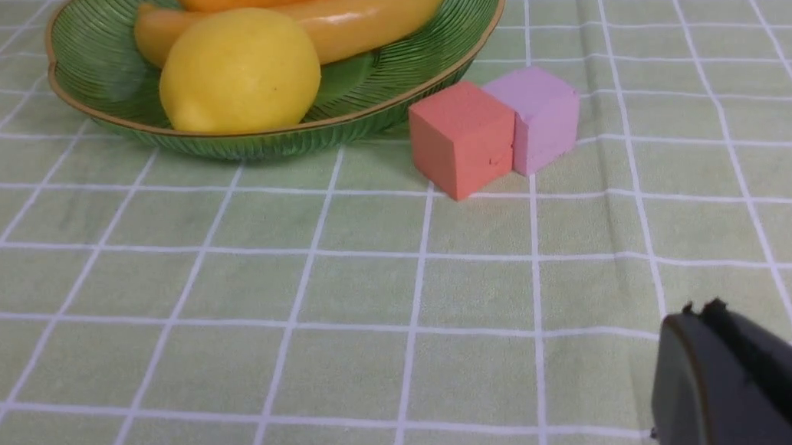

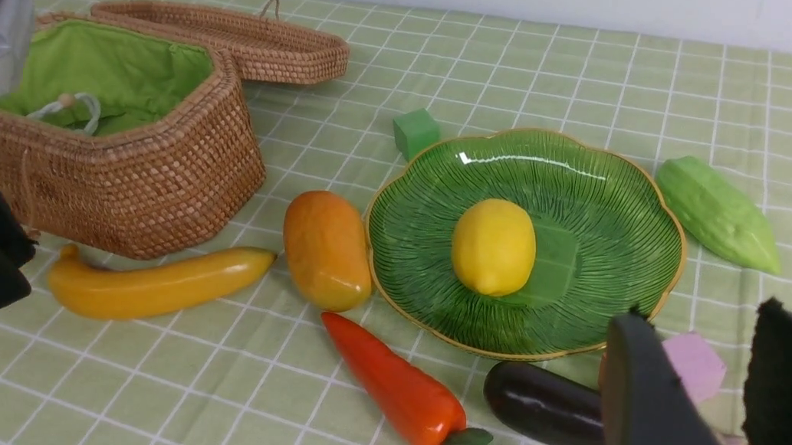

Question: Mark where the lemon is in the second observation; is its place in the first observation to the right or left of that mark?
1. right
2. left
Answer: 2.

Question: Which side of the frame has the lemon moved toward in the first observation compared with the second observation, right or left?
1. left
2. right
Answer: 1.

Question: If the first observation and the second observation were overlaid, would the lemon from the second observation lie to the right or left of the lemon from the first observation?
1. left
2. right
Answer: 2.

